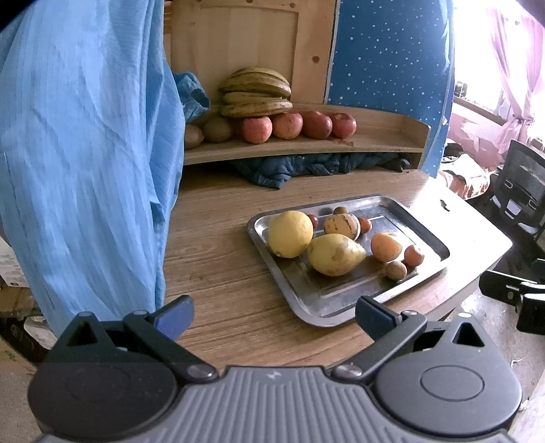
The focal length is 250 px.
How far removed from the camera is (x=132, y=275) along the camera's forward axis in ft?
0.657

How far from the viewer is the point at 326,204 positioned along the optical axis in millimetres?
412

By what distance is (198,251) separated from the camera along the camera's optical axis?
0.324 metres

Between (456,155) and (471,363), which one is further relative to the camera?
(456,155)

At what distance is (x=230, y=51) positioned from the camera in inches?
15.87

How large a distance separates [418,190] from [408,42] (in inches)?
16.38

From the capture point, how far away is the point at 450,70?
51.7 cm

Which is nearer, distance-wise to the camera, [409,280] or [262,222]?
[409,280]

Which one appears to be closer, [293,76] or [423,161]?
[293,76]

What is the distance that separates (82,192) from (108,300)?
10.0 cm

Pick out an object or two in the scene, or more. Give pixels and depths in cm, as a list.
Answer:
- striped melon (341,226): 32.8 cm
- light blue cloth (85,153): 15.9 cm
- lemon (290,233): 29.8 cm
- steel tray (422,235): 38.8 cm
- yellow pear (336,254): 27.5 cm
- pale orange fruit (386,246): 31.3 cm

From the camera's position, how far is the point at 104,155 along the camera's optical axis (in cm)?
17.3

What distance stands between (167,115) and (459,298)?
0.527 metres

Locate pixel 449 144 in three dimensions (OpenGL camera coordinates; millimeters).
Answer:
(1447, 748, -1635)

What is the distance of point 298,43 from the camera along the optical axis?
1.403ft

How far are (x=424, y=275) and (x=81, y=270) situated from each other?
39.5cm

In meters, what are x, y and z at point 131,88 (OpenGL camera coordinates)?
(-0.130, 0.133, -0.173)

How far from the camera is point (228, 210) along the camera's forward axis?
1.324 ft
